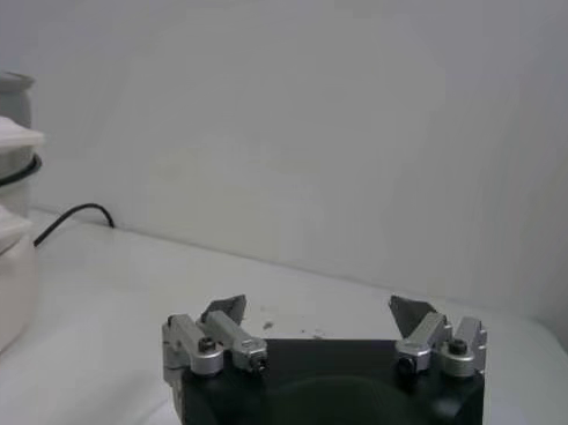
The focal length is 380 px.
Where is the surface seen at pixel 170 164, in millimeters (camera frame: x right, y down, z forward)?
(-165, -70, 562)

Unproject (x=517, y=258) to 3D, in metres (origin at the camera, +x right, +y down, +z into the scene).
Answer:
(0.300, 0.059, 0.470)

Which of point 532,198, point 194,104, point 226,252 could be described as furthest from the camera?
point 226,252

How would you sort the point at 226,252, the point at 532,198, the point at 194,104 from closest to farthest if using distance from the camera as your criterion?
the point at 532,198 → the point at 194,104 → the point at 226,252

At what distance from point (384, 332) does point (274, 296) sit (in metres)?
0.14

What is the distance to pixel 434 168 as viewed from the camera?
0.47 metres

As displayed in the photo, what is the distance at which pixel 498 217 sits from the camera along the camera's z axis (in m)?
0.46

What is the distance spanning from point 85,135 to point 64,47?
0.13m

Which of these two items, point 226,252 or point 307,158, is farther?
point 226,252

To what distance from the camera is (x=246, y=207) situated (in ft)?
1.80

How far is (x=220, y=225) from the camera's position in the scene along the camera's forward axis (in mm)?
567

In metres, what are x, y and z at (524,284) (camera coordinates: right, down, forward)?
(0.314, 0.094, 0.476)

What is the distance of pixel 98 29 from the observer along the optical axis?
542 mm

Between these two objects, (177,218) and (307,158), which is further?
(177,218)

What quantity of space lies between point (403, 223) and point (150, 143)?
0.38 metres

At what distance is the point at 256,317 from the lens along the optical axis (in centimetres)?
42.8

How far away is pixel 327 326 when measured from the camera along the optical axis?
1.398 ft

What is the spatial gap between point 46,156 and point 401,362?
651mm

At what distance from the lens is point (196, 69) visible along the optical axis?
51.6 cm

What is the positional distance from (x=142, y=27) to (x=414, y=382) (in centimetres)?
55.3

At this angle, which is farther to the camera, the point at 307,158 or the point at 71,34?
the point at 71,34

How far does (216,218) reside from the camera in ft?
1.85

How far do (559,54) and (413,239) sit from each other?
26.6 cm
